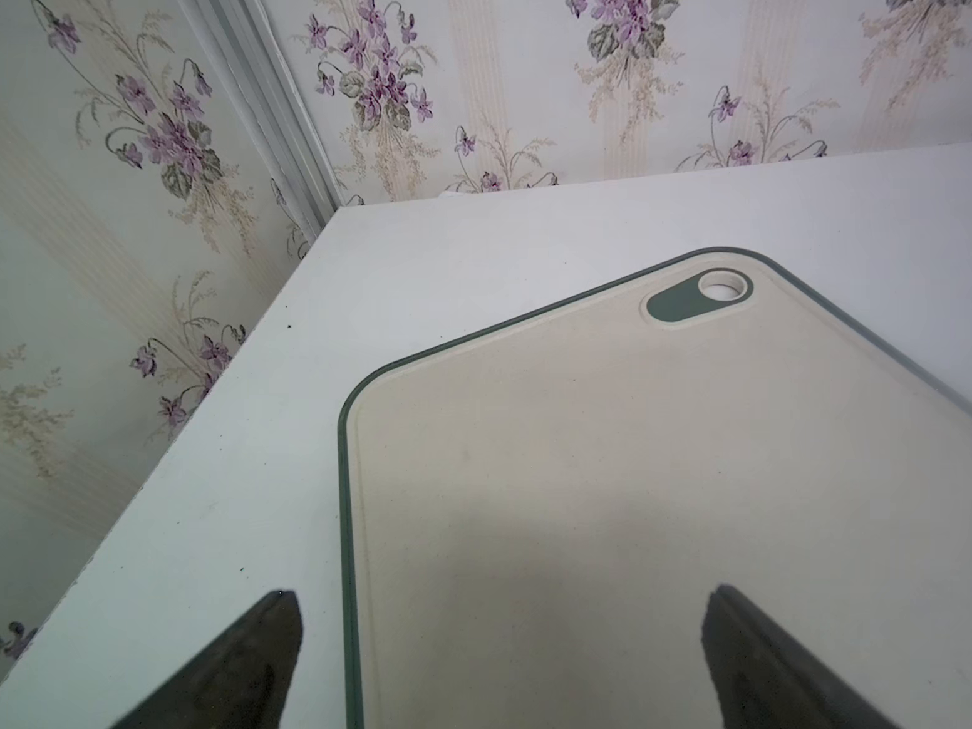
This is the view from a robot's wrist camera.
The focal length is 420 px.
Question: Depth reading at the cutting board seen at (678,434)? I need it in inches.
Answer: Roughly 8.2 in

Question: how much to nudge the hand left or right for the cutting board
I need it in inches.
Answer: 3.4 in right

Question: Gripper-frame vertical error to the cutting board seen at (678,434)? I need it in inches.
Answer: 1.3 in down

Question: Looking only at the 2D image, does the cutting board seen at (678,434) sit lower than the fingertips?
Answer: No

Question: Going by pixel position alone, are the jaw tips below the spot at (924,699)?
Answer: No

